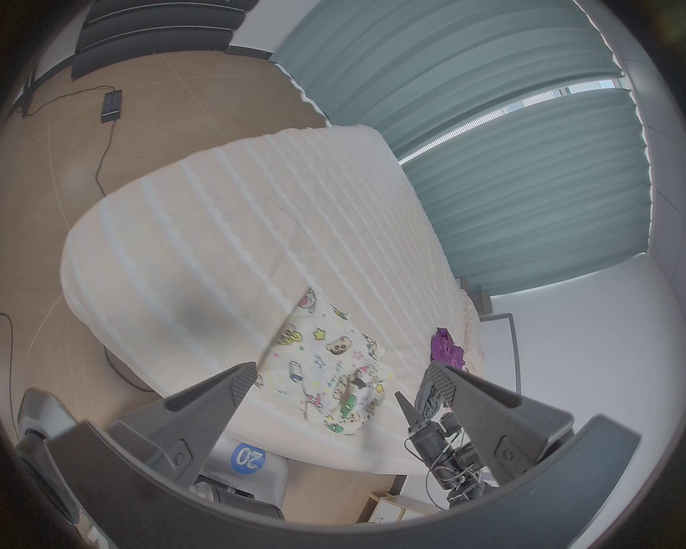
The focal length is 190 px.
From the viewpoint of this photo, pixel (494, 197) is 119cm away.
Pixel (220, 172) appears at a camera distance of 28cm.
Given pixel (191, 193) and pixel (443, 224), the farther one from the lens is pixel (443, 224).
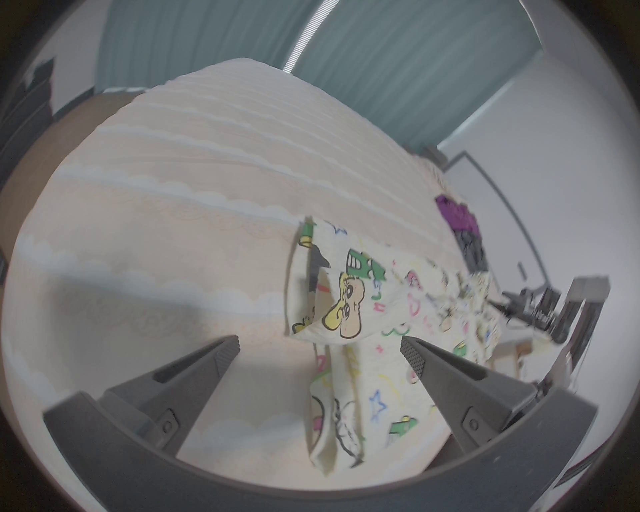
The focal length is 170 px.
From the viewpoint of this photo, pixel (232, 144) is 16cm away.
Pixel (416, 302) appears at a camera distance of 14cm.
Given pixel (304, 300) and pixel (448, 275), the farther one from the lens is pixel (448, 275).
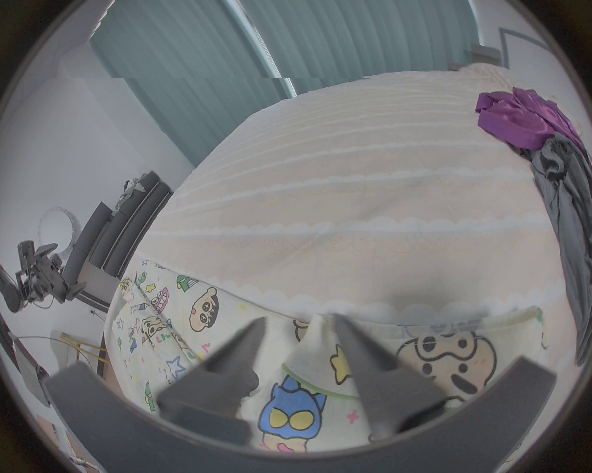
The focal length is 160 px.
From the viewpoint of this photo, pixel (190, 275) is 20cm away.
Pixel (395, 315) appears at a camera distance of 9cm.
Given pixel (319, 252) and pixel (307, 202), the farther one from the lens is pixel (307, 202).
